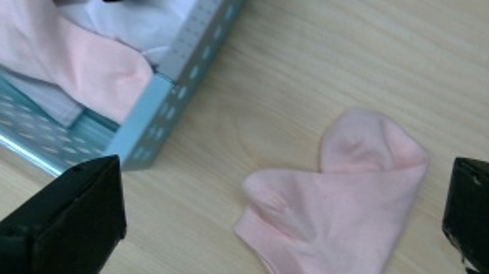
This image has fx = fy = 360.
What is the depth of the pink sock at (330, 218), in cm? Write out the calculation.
Physical size ≈ 12.5 cm
Opposite edges: (268, 266), (423, 150)
Apparent size = √((423 − 268)² + (266 − 150)²) = 194 px
Depth = focal length × physical size ÷ apparent size = 360 × 12.5 ÷ 194 = 23.2 cm
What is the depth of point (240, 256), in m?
0.240
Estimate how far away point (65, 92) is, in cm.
23.7
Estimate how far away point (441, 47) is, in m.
0.239
